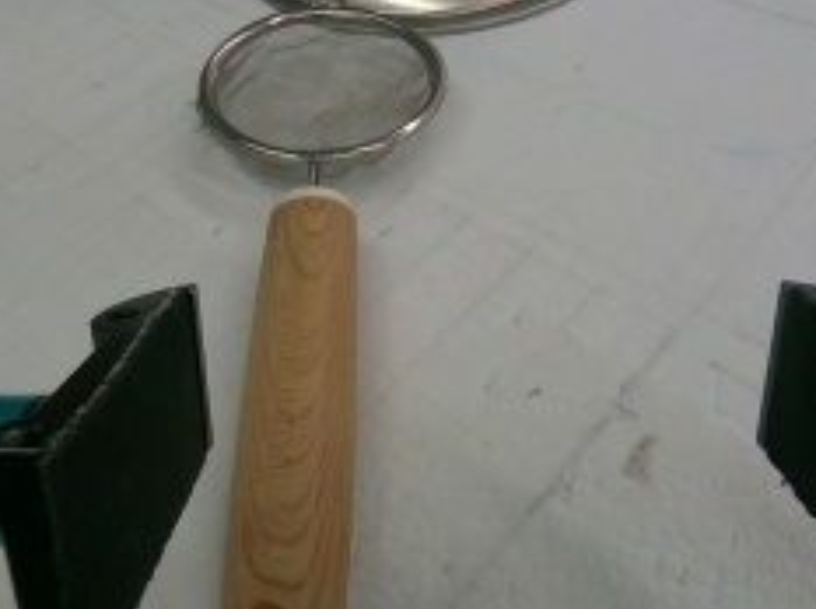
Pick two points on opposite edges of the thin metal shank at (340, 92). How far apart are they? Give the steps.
Real span ≈ 7.4 cm
Edge pixels: (201, 92), (443, 92)
Apparent span = 443 − 201 = 242 px
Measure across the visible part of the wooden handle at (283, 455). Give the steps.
Real span ≈ 2.0 cm
Edge pixels: (238, 452), (350, 460)
Apparent span = √((350 − 238)² + (460 − 452)²) = 112 px
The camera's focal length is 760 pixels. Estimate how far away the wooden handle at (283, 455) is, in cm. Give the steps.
Distance from the camera = focal length × real span / apparent span = 760 × 2.0 / 112 = 13.6 cm
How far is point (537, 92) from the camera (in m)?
0.226
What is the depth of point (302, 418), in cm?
13.9
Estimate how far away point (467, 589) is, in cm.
13.5
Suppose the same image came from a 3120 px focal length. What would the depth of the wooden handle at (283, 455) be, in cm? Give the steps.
Distance from the camera = focal length × real span / apparent span = 3120 × 2.0 / 112 = 55.7 cm
